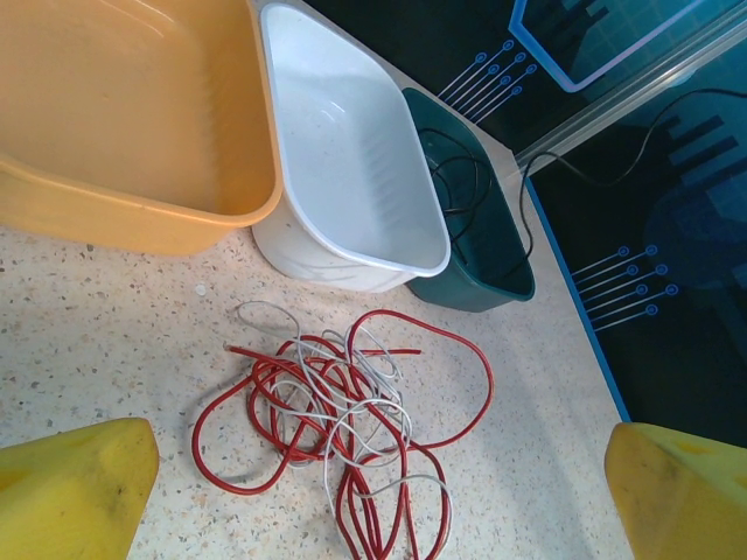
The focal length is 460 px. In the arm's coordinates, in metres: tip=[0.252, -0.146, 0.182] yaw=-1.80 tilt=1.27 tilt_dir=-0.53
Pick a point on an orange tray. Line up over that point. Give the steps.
Orange tray: at (140, 215)
Spot straight below the gripper: (99, 540)
Gap right in the image ≈ -0.046 m (as if seen from straight overhead; perspective puts the point's pixel right of the landing spot)
Gap up in the image ≈ 0.121 m
Image right, in the arm's axes = (cos(yaw), sin(yaw)) = (cos(-1.80), sin(-1.80)) = (-0.227, -0.974)
Image up, in the arm's axes = (-sin(yaw), cos(yaw)) = (0.974, -0.227)
Move = gap right × image right + gap up × image up = -0.046 × (-0.227, -0.974) + 0.121 × (0.974, -0.227) = (0.128, 0.017) m
Goal = tip + move = (0.252, -0.146) + (0.128, 0.017) = (0.380, -0.129) m
Length of the move = √(0.128² + 0.017²) = 0.129 m
Lined up already (within 0.02 m)? 0.129 ≥ 0.02, so no
